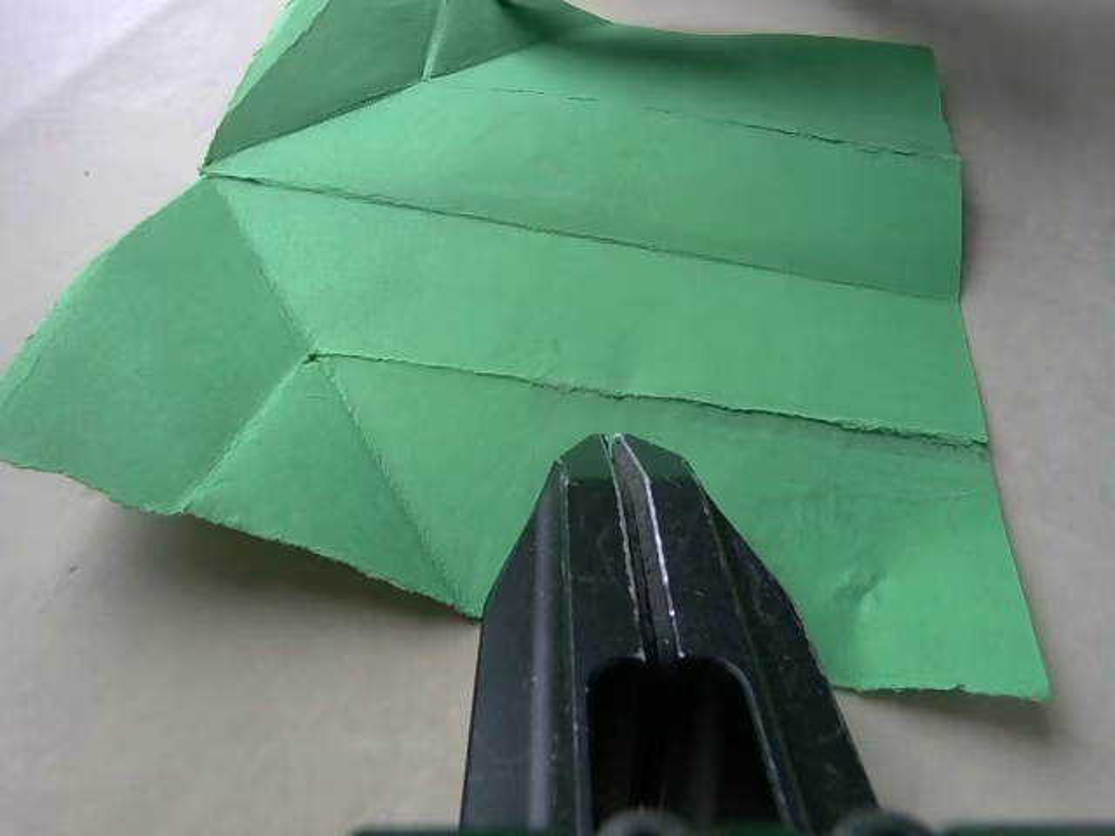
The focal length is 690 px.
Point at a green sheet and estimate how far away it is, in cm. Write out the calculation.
Pixel: (481, 234)
Edges: (93, 264), (974, 379)
Span in the image = √((974 − 93)² + (379 − 264)²) = 888 px
Physical span ≈ 15.9 cm
Depth = focal length × physical span / span in the image = 690 × 15.9 / 888 = 12.4 cm
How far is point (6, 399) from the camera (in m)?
0.09
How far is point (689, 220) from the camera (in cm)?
13.7
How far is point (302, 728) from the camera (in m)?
0.09
